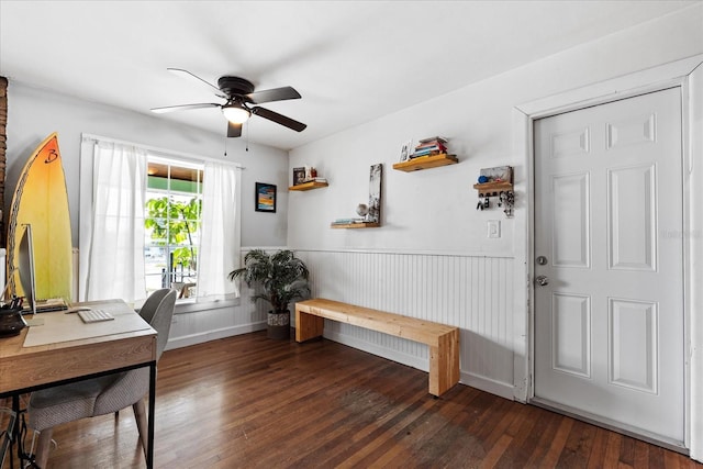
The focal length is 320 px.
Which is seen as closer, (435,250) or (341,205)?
(435,250)

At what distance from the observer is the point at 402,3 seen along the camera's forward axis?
183cm

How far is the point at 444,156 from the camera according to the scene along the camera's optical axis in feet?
8.82

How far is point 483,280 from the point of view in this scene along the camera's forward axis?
103 inches

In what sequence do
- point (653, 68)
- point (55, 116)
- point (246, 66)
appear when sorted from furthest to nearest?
1. point (55, 116)
2. point (246, 66)
3. point (653, 68)

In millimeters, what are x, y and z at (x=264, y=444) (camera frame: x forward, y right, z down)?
(1897, -521, 1252)

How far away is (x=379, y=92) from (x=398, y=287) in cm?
188

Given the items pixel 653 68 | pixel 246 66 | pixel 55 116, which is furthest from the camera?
pixel 55 116

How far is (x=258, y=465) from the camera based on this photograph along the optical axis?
1718 millimetres

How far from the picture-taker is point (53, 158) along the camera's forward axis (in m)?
2.74

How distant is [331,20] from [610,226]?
226cm

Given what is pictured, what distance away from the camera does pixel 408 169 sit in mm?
3080

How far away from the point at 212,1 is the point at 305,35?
570mm

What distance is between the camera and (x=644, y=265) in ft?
6.63

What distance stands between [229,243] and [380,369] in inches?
93.2

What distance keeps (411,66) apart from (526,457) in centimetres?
271

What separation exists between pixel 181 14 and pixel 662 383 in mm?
3677

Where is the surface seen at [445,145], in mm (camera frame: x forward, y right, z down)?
(2859, 845, -800)

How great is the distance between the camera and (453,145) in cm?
286

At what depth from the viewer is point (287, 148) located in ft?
15.2

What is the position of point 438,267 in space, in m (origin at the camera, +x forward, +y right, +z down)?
(2.93, 0.80, 0.30)

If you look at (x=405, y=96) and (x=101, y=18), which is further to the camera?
(x=405, y=96)

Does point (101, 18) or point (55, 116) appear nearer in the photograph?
point (101, 18)
